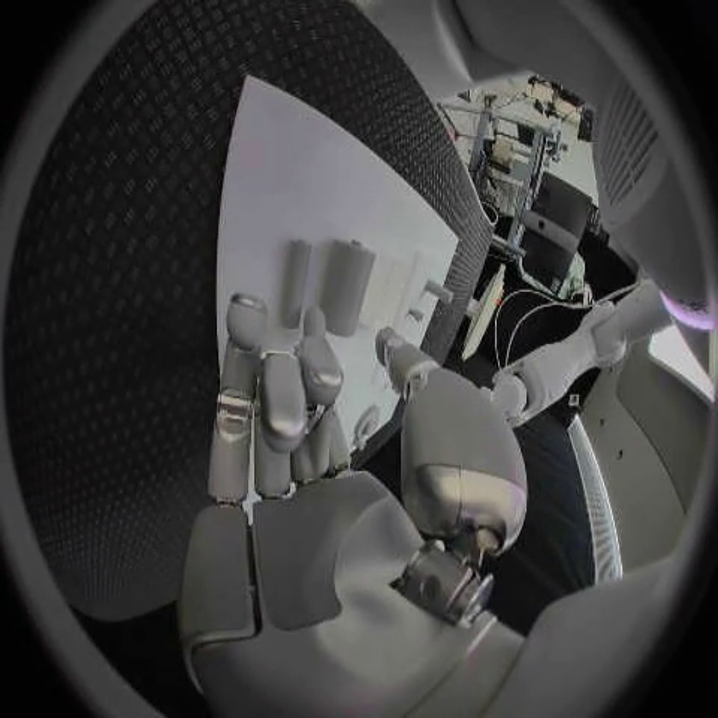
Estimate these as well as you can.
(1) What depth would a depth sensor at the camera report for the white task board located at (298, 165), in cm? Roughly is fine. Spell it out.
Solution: ten centimetres
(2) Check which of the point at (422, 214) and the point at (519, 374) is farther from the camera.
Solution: the point at (519, 374)
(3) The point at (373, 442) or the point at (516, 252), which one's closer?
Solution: the point at (373, 442)
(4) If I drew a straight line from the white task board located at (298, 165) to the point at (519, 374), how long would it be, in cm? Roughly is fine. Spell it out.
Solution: fifty-two centimetres
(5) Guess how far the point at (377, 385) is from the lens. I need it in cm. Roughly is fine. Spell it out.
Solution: thirty-four centimetres
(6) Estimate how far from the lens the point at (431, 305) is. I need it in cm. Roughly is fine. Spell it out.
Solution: thirty-seven centimetres
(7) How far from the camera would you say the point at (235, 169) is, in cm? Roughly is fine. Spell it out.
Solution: eight centimetres
